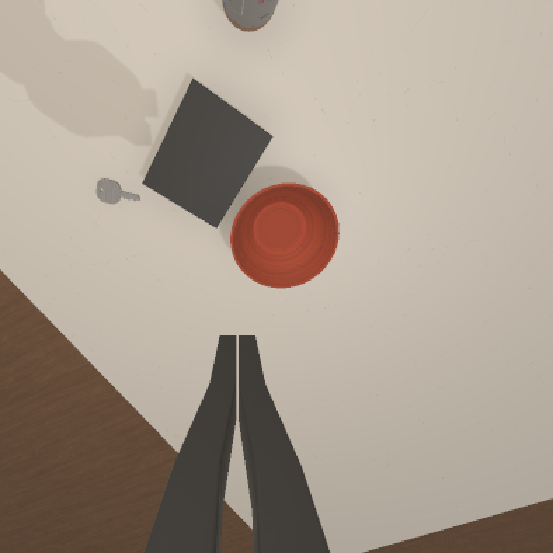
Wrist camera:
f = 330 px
**Distance of the spot at pixel 0,435 relative to the box seen at 205,155 in centimeters?**
Approximately 207 cm

**Of the spot at pixel 202,70 and the bowl seen at 284,235, which has the smaller depth?**
The spot at pixel 202,70

**I'd like the distance from the camera to the spot at pixel 0,435. (in centimeters)**
Approximately 153 cm

**How far into the scene is the key seen at 112,191, counting from the camera in centimeters?**
Approximately 36 cm

**Which one is more distant from the lens: the spot at pixel 361,329 or the box seen at 205,155?**
The spot at pixel 361,329

**Is the spot at pixel 141,427 nearer the camera than the spot at pixel 334,500, or is it the reverse?**
The spot at pixel 334,500

**Tell me the distance between the spot at pixel 334,500 and the bowl seen at 284,235. (in centimeters)**
Approximately 57 cm

**How far is the key seen at 112,191 located from the spot at pixel 354,517 in centimeters?**
Approximately 77 cm

